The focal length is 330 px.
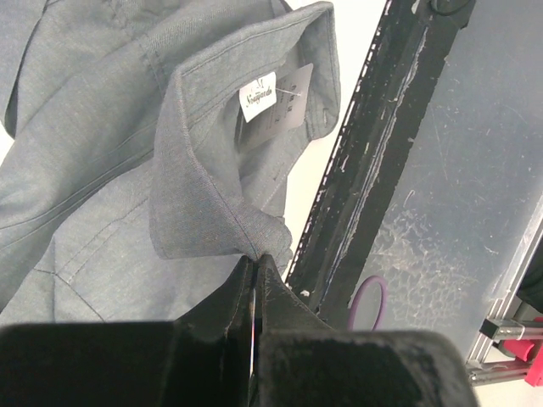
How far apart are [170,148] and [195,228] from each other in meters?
0.04

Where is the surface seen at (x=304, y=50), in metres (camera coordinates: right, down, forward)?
(0.022, -0.122, 0.258)

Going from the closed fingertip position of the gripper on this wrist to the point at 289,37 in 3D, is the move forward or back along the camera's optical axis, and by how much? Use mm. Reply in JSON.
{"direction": "forward", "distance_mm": 46}

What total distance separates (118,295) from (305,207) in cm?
20.7

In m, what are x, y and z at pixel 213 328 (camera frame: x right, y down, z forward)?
(-0.014, 0.026, 0.071)

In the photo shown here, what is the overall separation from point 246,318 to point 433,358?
0.180 ft

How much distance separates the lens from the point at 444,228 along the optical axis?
1.634 ft

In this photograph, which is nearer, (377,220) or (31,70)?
(31,70)

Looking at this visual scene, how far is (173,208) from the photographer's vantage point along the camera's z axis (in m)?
0.14

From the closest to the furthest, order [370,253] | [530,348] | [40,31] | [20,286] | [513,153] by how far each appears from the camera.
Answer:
[40,31] < [20,286] < [370,253] < [513,153] < [530,348]

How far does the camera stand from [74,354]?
0.03 metres

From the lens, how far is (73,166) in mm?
214

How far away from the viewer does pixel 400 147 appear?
16.00 inches

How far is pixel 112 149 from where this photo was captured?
0.23 m

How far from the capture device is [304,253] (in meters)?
0.39

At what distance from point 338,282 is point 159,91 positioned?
30.9 cm

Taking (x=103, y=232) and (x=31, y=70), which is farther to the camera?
(x=103, y=232)

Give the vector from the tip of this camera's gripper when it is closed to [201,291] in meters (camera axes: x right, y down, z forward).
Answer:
(-0.049, 0.041, 0.107)

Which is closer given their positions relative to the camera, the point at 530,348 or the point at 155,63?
the point at 155,63

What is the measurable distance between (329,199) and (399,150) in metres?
0.11

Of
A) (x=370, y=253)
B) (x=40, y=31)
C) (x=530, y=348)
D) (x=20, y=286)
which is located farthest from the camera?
(x=530, y=348)

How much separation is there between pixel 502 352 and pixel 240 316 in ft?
3.00

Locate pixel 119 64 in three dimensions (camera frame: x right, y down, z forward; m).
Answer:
(-0.100, -0.091, 0.208)

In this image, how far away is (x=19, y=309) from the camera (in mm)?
230

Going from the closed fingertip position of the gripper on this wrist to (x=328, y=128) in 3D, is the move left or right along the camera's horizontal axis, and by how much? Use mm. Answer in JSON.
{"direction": "right", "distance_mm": 61}

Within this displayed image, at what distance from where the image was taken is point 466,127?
0.46 m

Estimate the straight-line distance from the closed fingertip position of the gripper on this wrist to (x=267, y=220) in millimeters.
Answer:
19
